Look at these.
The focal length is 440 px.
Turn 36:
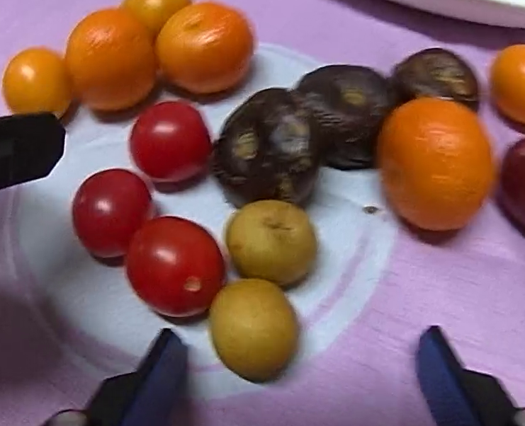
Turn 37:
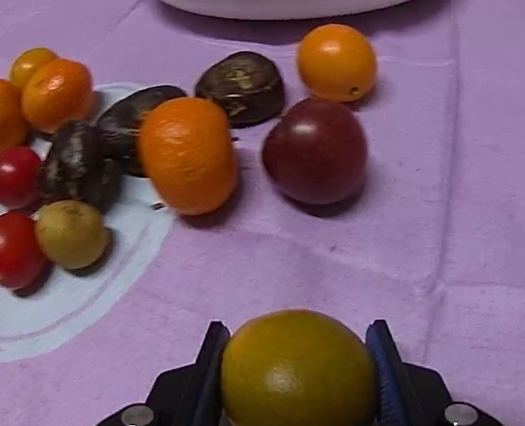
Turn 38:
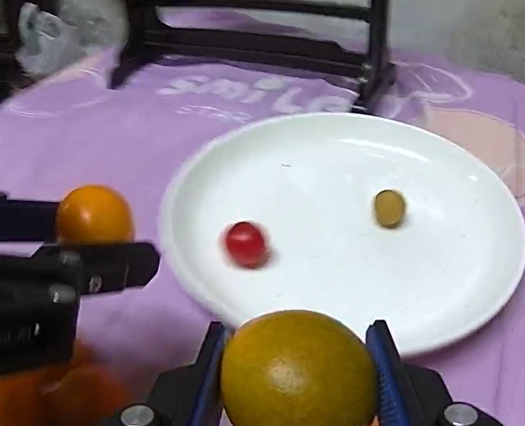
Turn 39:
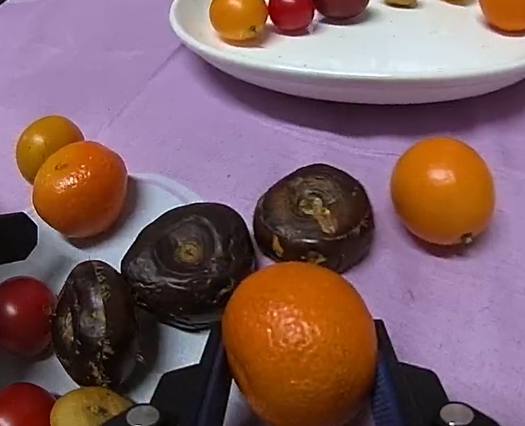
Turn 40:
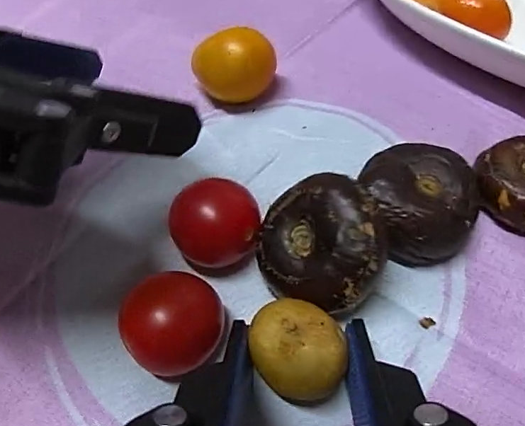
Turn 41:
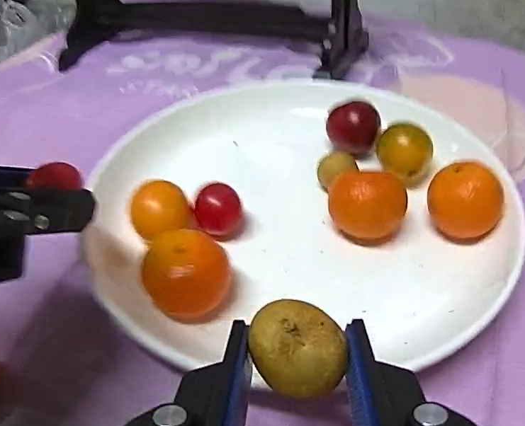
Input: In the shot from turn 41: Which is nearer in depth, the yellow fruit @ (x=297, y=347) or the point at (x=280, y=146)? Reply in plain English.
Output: Depth-wise, of the yellow fruit @ (x=297, y=347) and the point at (x=280, y=146), the nearer is the yellow fruit @ (x=297, y=347).
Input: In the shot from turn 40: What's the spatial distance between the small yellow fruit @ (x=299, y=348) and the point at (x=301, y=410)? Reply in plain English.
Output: In the real scene, the small yellow fruit @ (x=299, y=348) and the point at (x=301, y=410) are separated by 2.8 cm, point to point.
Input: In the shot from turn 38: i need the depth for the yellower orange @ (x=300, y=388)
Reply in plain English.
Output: The yellower orange @ (x=300, y=388) lies at roughly 8.9 cm from the camera.
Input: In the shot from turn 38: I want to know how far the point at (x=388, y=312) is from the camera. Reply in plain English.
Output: The camera's distance to the point at (x=388, y=312) comes out to 25.7 cm.
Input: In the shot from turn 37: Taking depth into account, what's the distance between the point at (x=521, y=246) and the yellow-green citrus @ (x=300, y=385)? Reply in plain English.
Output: The vector from the point at (x=521, y=246) to the yellow-green citrus @ (x=300, y=385) has a length of 10.3 cm.
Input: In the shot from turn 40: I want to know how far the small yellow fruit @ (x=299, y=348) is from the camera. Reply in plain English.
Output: In camera coordinates, the small yellow fruit @ (x=299, y=348) has a depth of 10.2 cm.
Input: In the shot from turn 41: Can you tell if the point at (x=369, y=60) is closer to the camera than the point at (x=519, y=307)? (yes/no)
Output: no
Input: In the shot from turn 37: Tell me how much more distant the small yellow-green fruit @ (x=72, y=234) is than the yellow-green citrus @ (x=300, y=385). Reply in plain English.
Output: Along the viewing axis, the small yellow-green fruit @ (x=72, y=234) lies beyond the yellow-green citrus @ (x=300, y=385) by 6.4 cm.
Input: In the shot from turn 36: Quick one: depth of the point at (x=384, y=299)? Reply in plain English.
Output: The distance from the camera to the point at (x=384, y=299) is 13.5 cm.
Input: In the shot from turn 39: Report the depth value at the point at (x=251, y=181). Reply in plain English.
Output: The distance between the lens and the point at (x=251, y=181) is 18.8 cm.
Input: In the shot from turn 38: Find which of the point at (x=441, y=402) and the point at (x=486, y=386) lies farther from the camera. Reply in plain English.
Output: Of the point at (x=441, y=402) and the point at (x=486, y=386), the one farther from the camera is the point at (x=486, y=386).
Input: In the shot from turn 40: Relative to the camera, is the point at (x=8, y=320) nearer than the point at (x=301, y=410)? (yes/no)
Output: no
